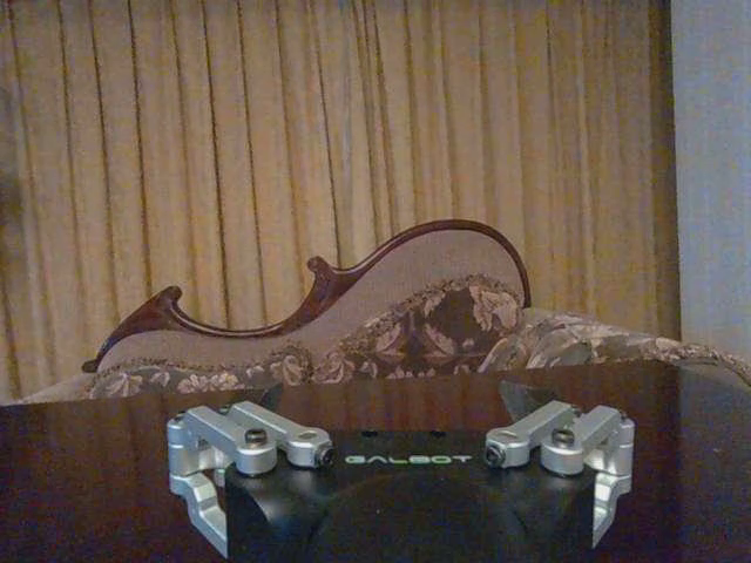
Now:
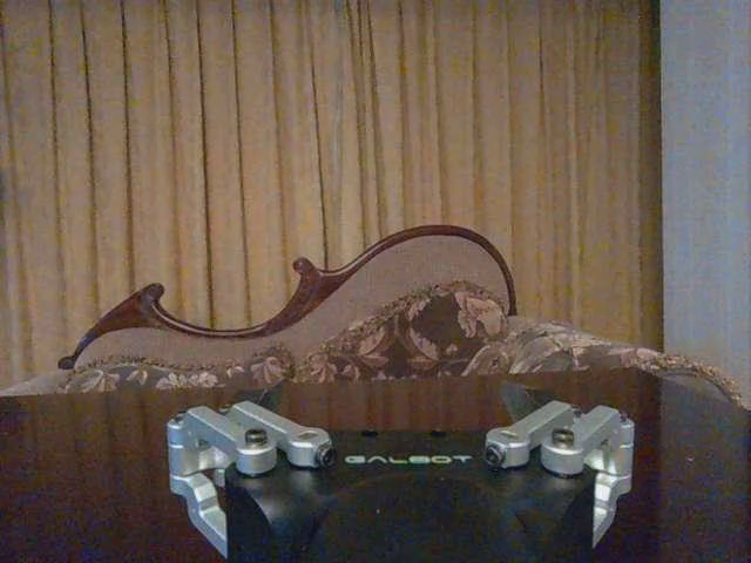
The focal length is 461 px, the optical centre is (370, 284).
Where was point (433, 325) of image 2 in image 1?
[449, 320]
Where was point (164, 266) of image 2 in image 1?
[181, 269]
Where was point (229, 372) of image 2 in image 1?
[249, 372]
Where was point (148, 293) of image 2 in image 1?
[166, 296]
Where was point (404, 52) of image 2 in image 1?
[410, 47]
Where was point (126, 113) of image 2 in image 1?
[137, 119]
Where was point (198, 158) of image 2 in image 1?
[210, 161]
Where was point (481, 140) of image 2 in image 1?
[491, 132]
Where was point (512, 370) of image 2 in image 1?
[529, 363]
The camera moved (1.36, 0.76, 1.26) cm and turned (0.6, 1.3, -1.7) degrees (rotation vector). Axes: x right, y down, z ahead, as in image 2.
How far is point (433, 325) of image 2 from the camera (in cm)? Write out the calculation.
Same point in image 1: (449, 320)
Lens distortion: small
With the camera's turn undone = (449, 320) rotated by (-0.6, -1.3, 1.7) degrees = (437, 327)
Parallax in x = 437 − 433 = 4 px, too small to triangulate
Estimated depth ≈ 147.2 cm
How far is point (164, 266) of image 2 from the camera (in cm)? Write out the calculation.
Same point in image 1: (181, 269)
Lens distortion: small
With the camera's turn undone = (181, 269) rotated by (-0.6, -1.3, 1.7) degrees = (169, 268)
Parallax in x = 169 − 164 = 5 px, too small to triangulate
Estimated depth ≈ 220.2 cm
